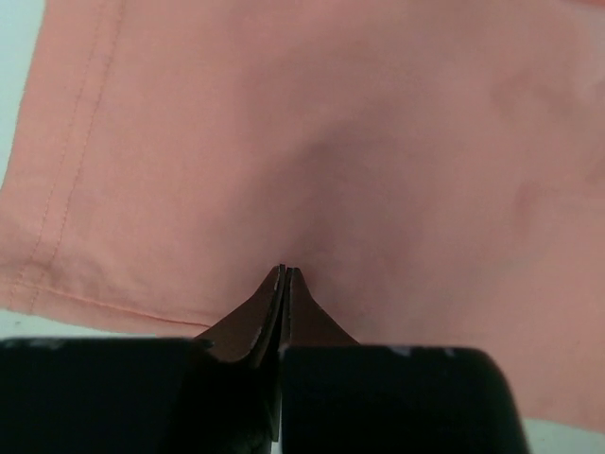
the spot at column 413, row 195 camera depth ... 15 centimetres
the spot at column 237, row 38 ↔ the spot at column 413, row 195 distance ... 9 centimetres
lens-to-spot at column 42, row 183 distance ... 13 centimetres
the spot at column 326, row 200 depth (from camera) ... 14 centimetres
